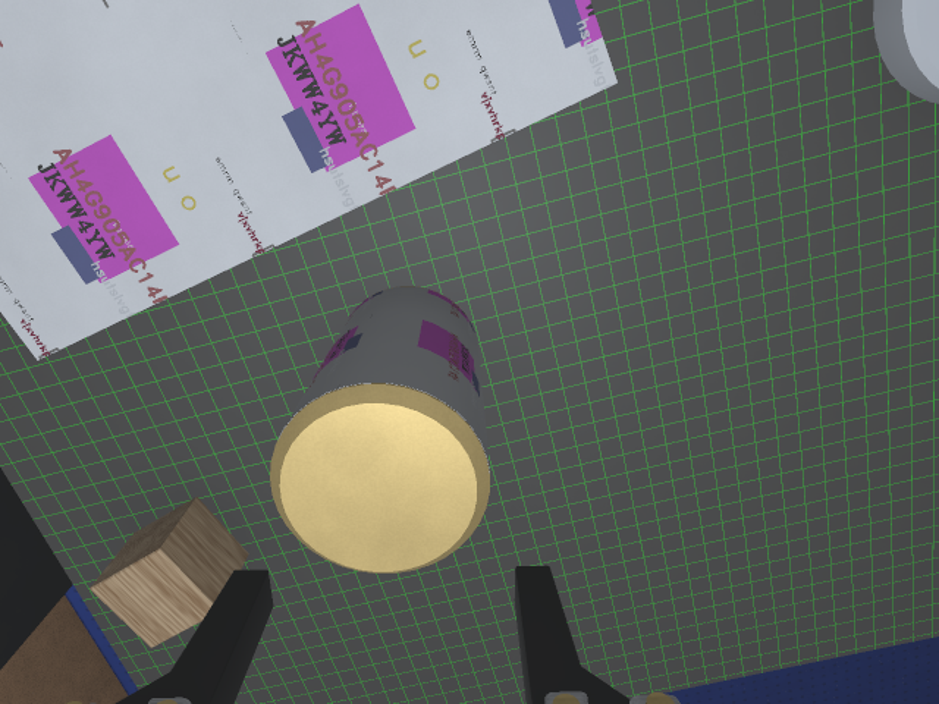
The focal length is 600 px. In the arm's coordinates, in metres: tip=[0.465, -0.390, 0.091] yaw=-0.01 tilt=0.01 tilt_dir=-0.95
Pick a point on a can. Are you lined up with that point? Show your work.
Can: at (389, 439)
Where the gripper would land: (409, 477)
Gap right in the image ≈ -0.004 m
Gap up in the image ≈ 0.013 m
Image right, in the arm's axes = (cos(yaw), sin(yaw)) = (cos(-0.01), sin(-0.01)) = (1.000, -0.010)
Image up, in the arm's axes = (-sin(yaw), cos(yaw)) = (0.010, 1.000)
Move = gap right · image right + gap up · image up = -0.004 · (1.000, -0.010) + 0.013 · (0.010, 1.000) = (-0.004, 0.013) m
Goal = tip + move = (0.465, -0.390) + (-0.004, 0.013) = (0.461, -0.377) m
Length of the move = √((-0.004)² + 0.013²) = 0.014 m
Lined up (within 0.02 m)? 0.014 < 0.02, so yes
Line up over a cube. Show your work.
Cube: at (170, 572)
Where the gripper would land: (409, 477)
Gap right in the image ≈ -0.122 m
Gap up in the image ≈ -0.098 m
Image right, in the arm's axes = (cos(yaw), sin(yaw)) = (cos(-0.01), sin(-0.01)) = (1.000, -0.010)
Image up, in the arm's axes = (-sin(yaw), cos(yaw)) = (0.010, 1.000)
Move = gap right · image right + gap up · image up = -0.122 · (1.000, -0.010) + (-0.098) · (0.010, 1.000) = (-0.123, -0.097) m
Goal = tip + move = (0.465, -0.390) + (-0.123, -0.097) = (0.342, -0.487) m
Length of the move = √((-0.123)² + (-0.097)²) = 0.157 m
Lined up before moving (within 0.02 m)? 0.157 ≥ 0.02, so no
